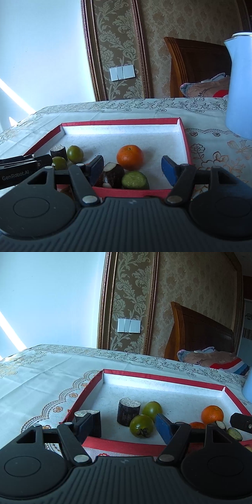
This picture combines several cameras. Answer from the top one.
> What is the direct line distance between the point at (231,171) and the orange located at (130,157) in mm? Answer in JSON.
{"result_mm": 164}
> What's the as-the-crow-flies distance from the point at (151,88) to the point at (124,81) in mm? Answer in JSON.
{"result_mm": 257}
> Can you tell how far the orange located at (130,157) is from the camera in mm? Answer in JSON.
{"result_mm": 214}
